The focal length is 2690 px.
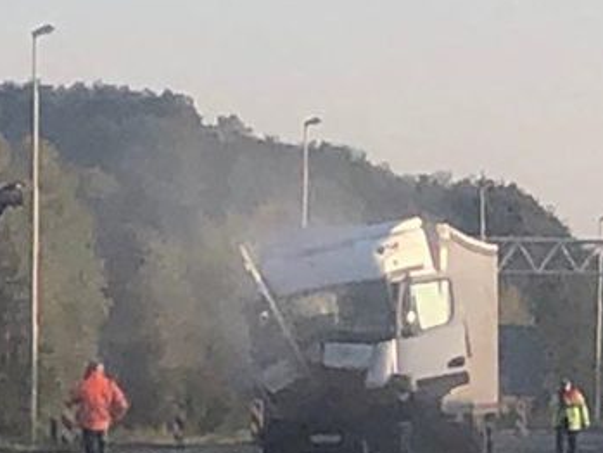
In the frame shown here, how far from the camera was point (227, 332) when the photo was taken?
1642 inches

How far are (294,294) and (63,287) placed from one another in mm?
38185

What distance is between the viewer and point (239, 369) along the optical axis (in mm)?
41478

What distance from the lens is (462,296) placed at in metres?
43.1

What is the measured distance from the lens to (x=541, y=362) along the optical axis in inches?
2819

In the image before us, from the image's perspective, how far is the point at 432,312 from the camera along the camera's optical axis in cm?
4147

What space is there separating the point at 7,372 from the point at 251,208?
57.6ft

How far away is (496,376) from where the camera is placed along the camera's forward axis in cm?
4590

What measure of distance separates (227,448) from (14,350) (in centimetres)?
1146

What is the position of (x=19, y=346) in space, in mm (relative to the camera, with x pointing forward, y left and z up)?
(70344, 7400, -3151)

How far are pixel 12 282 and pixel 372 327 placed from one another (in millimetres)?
32970

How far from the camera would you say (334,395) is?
3944cm

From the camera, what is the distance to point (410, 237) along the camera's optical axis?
41.1 m

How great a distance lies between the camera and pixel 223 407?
57751mm

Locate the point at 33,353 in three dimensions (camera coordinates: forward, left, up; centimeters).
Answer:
(6186, 619, -293)

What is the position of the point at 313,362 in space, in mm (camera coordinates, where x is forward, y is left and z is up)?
(40131, -181, -2025)
